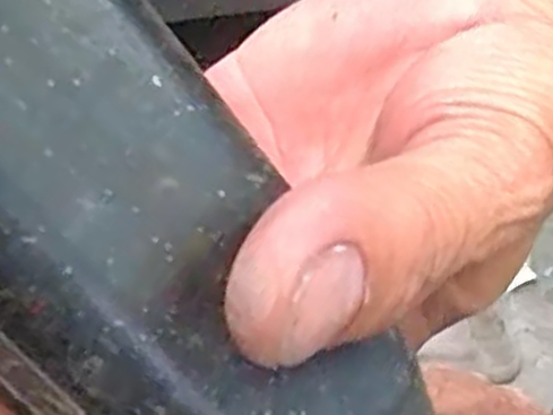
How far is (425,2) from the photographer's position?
0.581 feet

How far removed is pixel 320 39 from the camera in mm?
183

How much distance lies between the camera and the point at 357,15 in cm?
18.1

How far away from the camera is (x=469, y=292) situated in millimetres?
160

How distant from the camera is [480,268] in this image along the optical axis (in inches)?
6.15

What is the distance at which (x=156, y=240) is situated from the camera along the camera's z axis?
10.9 centimetres

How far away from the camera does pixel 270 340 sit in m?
0.098

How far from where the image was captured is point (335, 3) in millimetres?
182

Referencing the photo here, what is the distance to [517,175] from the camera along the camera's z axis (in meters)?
0.129
